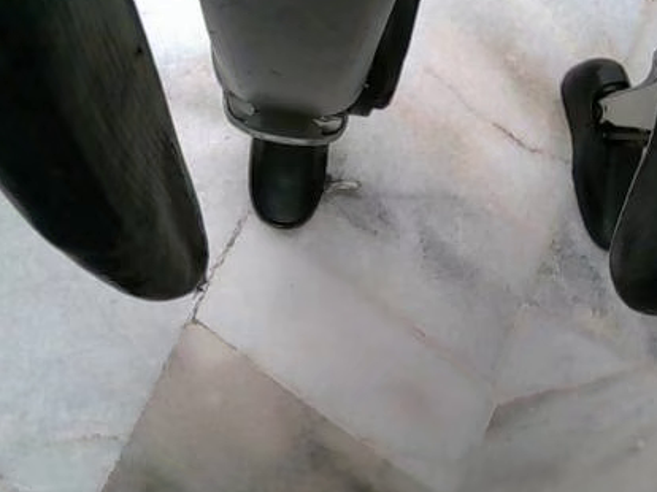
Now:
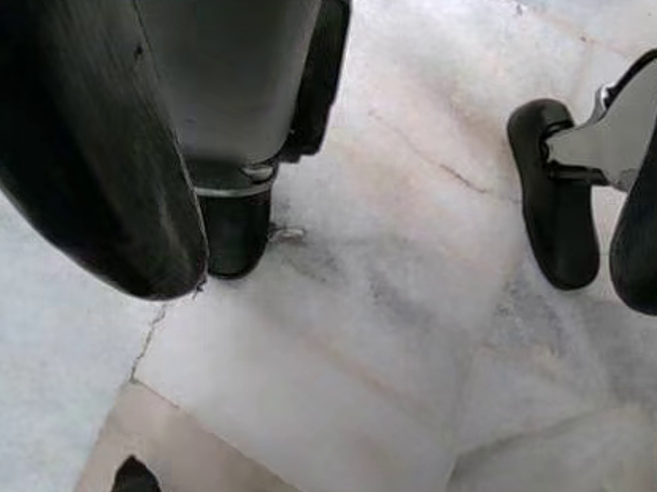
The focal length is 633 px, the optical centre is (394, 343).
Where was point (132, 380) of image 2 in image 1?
[193, 320]
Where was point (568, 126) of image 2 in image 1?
[624, 86]
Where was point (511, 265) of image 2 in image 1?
[558, 225]
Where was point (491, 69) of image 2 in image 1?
[548, 27]
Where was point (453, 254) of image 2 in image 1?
[501, 212]
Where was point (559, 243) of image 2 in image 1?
[607, 205]
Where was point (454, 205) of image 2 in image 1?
[505, 163]
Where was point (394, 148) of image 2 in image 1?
[448, 105]
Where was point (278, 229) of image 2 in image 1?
[334, 181]
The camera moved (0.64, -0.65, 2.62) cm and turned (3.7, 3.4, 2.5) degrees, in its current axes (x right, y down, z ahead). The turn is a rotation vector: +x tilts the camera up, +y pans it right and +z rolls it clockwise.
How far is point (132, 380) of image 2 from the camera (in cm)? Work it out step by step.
Same point in image 1: (193, 320)
Lens distortion: small
With the camera's turn undone = (193, 320) rotated by (-3.7, -3.4, -2.5) degrees = (151, 371)
Disparity in x = 151 - 132 = 19 px
Pixels from centre = 151 - 394 = -243 px
Depth = (focal length * move right - pixels from centre * move ahead) / disparity = (633 * 0.64 - (-243) * 2.62) / 19 = (405.12 - (-636.66)) / 19 = 1041.78 / 19 = 54.8 cm
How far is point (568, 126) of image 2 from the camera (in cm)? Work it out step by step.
Same point in image 1: (624, 86)
Lens distortion: small
With the camera's turn undone = (624, 86) rotated by (-3.7, -3.4, -2.5) degrees = (567, 128)
Disparity in y = 128 - 126 = 2 px, too small to triangulate
Depth by eye ≈ 58.7 cm
